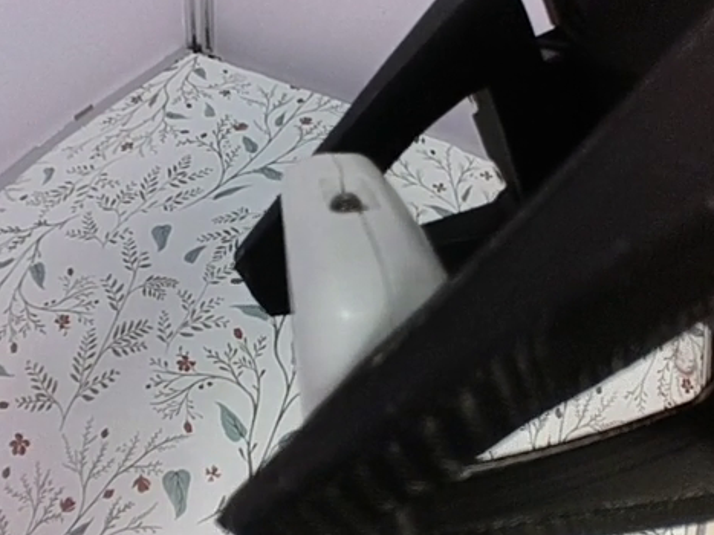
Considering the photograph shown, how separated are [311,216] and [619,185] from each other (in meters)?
0.04

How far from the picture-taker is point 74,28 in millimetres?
494

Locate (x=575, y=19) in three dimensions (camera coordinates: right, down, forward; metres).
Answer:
(0.041, -0.047, 0.084)

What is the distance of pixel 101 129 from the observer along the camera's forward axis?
0.53 m

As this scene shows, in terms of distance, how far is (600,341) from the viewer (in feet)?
0.11

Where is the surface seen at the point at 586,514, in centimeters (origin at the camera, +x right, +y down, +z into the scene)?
(2.4, 2.6, 4.8)

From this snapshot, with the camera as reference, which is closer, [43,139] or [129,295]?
[129,295]

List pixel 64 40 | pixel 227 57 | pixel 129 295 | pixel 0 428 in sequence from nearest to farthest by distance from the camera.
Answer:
pixel 0 428 < pixel 129 295 < pixel 64 40 < pixel 227 57

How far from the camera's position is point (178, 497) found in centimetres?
30.8

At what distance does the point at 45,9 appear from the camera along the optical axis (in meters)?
0.44

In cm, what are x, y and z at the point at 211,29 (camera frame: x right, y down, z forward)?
(-21.7, -34.9, 69.5)

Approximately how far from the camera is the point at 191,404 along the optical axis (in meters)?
0.35

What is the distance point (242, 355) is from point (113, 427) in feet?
0.36

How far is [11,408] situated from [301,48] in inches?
21.17

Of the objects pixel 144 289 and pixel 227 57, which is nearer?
pixel 144 289

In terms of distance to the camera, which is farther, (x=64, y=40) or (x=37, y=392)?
(x=64, y=40)

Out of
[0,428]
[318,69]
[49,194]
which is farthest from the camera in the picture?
[318,69]

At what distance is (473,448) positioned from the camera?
0.128 feet

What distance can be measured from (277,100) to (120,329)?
0.34 metres

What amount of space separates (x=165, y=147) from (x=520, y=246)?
54.2 cm

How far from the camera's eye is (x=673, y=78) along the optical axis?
0.108 feet

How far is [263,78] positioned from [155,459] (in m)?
0.47

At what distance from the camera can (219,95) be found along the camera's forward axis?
589mm
